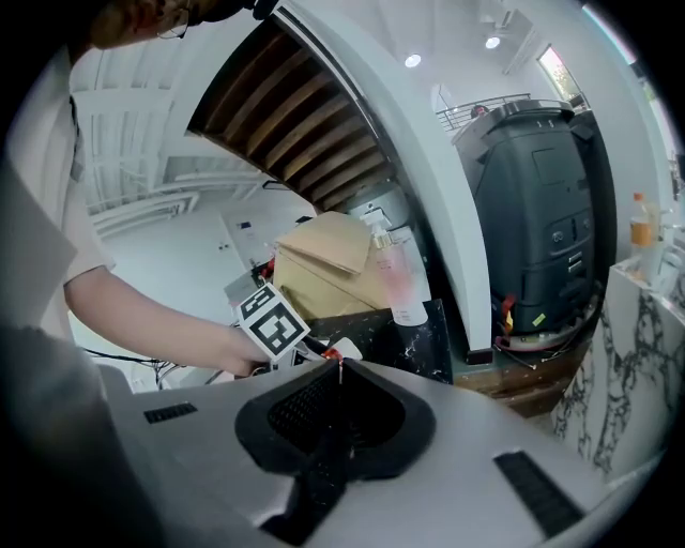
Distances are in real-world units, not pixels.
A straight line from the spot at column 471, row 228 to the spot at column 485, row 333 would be 468 millimeters long.
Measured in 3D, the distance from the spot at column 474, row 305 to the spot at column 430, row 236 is 1205 millimeters.
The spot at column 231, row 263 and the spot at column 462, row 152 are 2868 millimeters apart.
